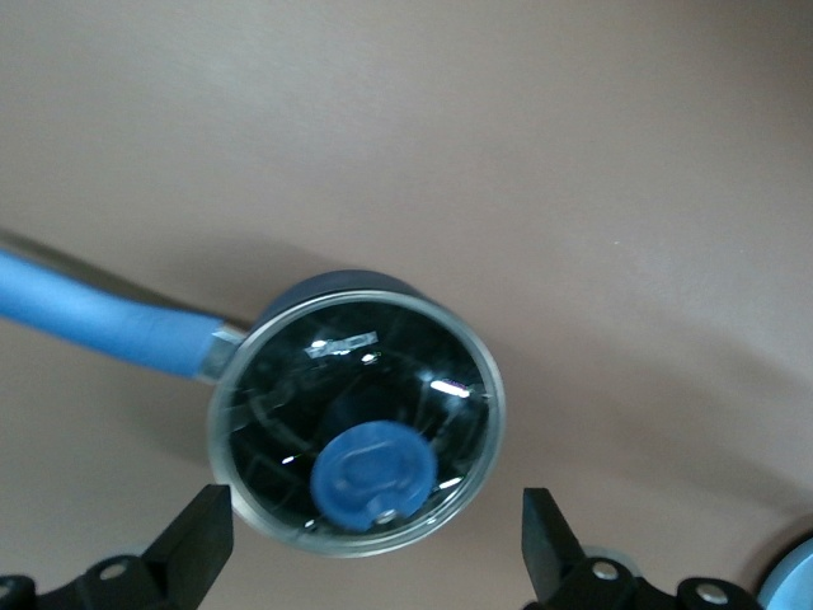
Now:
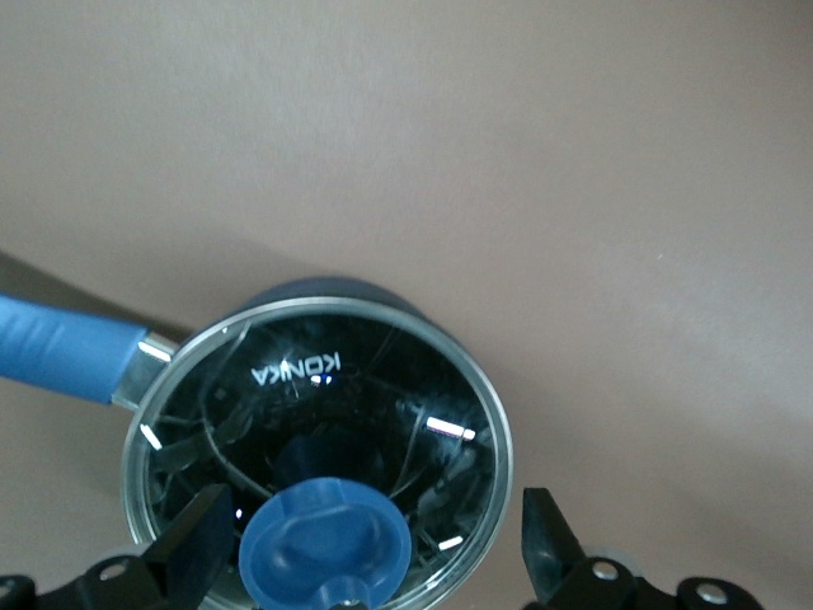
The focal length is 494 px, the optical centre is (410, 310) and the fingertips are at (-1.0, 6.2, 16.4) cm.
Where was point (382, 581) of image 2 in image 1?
[415, 495]
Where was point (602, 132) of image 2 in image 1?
[569, 142]
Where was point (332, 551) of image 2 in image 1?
[378, 475]
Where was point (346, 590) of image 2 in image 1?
[388, 502]
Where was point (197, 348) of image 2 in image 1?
[263, 334]
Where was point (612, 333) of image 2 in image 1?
[579, 306]
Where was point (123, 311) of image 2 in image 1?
[179, 302]
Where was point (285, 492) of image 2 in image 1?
[343, 433]
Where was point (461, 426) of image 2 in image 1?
[462, 384]
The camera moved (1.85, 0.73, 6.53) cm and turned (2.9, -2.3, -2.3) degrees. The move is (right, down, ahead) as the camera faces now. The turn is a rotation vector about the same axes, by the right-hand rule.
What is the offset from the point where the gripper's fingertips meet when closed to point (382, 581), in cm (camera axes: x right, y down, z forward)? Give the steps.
In image 1: (415, 495)
Lens distortion: small
With the camera's turn undone = (415, 495) rotated by (-2.9, 2.3, 2.3) degrees = (427, 525)
Parallax in y = 525 - 581 = -56 px
Pixels from centre = 525 - 310 = 215 px
Depth = (focal length · move down - pixels from centre · move ahead) / parallax = (494 · 0.73 - 215 · 6.53) / (-56) = (360.62 - 1403.95) / (-56) = -1043.33 / (-56) = 18.6 cm
Right of the camera = (x - centre x) · depth / focal length = (382 - 410) · 18.6 / 494 = -1.1 cm
Down from the camera = (y - centre y) · depth / focal length = (581 - 310) · 18.6 / 494 = 10.2 cm
From the fingertips = (right, down, depth) - fingertips = (-1.1, 10.2, 18.6) - (-1.0, 6.2, 16.4) = (-0.1, 4.0, 2.2) cm
Between the fingers? no
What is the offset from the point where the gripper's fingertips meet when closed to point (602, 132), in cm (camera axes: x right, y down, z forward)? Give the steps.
In image 1: (569, 142)
Lens distortion: small
With the camera's turn undone = (569, 142) rotated by (-2.9, 2.3, 2.3) degrees = (595, 174)
Parallax in y = 174 - 132 = 42 px
Pixels from centre = 174 - 310 = -136 px
Depth = (focal length · move down - pixels from centre · move ahead) / parallax = (494 · 0.73 - (-136) · 6.53) / 42 = (360.62 - (-888.08)) / 42 = 1248.7 / 42 = 29.7 cm
Right of the camera = (x - centre x) · depth / focal length = (602 - 410) · 29.7 / 494 = 11.5 cm
Down from the camera = (y - centre y) · depth / focal length = (132 - 310) · 29.7 / 494 = -10.7 cm
From the fingertips = (right, down, depth) - fingertips = (11.5, -10.7, 29.7) - (-1.0, 6.2, 16.4) = (12.5, -16.9, 13.3) cm
Between the fingers? no
